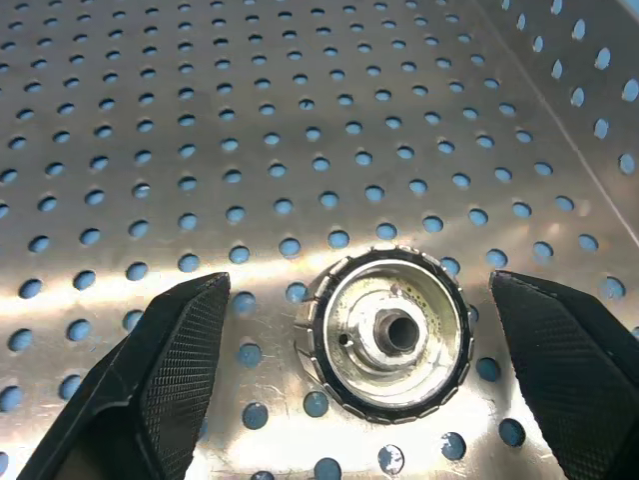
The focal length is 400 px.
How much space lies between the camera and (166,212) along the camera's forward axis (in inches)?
5.25

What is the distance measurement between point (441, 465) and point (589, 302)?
2.08 inches

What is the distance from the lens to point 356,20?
187 mm

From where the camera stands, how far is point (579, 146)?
148mm

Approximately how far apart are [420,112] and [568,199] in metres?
0.06

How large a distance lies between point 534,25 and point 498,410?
0.16 metres

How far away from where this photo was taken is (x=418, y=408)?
3.63 inches

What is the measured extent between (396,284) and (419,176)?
0.188 feet

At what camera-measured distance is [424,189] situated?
5.51 inches

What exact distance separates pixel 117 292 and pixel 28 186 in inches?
2.26

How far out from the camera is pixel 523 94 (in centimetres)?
16.4

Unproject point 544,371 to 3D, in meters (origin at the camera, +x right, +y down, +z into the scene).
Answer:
(0.047, 0.027, 0.079)

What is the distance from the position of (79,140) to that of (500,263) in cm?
15.7

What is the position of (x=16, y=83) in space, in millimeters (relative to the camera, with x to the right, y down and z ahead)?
(-125, -65, 162)

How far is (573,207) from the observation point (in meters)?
0.14

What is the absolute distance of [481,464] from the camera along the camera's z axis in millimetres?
97

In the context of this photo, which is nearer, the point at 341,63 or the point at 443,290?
the point at 443,290

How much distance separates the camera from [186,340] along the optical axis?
0.241 ft

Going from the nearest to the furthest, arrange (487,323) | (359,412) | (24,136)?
1. (359,412)
2. (487,323)
3. (24,136)

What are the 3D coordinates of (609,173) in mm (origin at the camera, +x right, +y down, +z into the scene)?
(105, -23, 139)

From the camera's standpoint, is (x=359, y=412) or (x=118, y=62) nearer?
(x=359, y=412)

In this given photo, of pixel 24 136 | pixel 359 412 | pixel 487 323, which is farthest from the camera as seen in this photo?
pixel 24 136

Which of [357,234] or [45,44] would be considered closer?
[357,234]
